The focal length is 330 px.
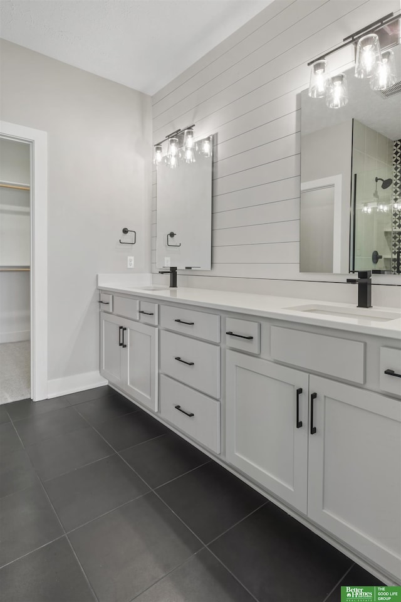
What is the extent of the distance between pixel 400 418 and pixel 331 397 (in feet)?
0.73

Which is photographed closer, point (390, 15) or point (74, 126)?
point (390, 15)

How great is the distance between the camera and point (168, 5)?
2.10 m

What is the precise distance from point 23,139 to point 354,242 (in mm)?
2452

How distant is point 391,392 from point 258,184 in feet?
5.02

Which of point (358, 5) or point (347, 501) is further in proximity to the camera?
point (358, 5)

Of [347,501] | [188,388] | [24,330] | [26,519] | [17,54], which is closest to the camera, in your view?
[347,501]

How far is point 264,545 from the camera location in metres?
1.27

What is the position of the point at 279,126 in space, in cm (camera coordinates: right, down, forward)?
(47, -103, 198)

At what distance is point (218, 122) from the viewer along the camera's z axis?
2436mm

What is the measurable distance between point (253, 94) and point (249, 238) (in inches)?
36.1

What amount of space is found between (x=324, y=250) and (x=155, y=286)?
64.5 inches

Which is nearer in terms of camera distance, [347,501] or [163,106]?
[347,501]

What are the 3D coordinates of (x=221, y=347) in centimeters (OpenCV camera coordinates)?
(10, 23, 162)

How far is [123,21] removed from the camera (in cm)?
223

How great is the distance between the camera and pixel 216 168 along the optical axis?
2.46 meters

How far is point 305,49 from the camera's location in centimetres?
183

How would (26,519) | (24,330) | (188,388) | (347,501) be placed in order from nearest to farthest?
(347,501)
(26,519)
(188,388)
(24,330)

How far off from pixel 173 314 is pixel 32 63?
2256 millimetres

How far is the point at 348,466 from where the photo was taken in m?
1.12

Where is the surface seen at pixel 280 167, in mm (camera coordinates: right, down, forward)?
(475, -792, 1987)

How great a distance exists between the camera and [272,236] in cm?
206

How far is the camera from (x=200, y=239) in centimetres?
261
